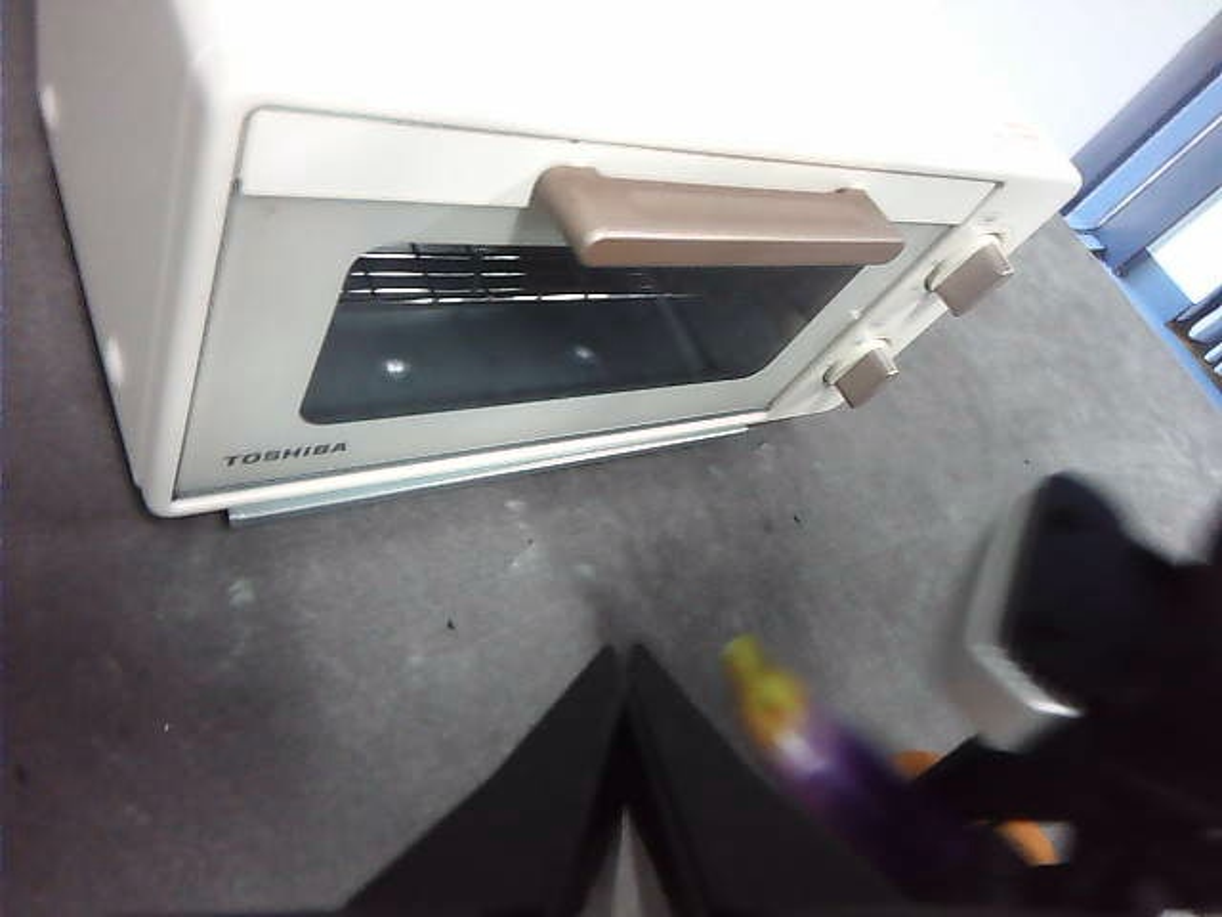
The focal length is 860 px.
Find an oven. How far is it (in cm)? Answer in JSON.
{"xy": [191, 230], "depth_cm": 20.5}
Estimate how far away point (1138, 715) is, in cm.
21.1
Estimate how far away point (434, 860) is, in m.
0.074
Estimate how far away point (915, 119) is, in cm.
32.2
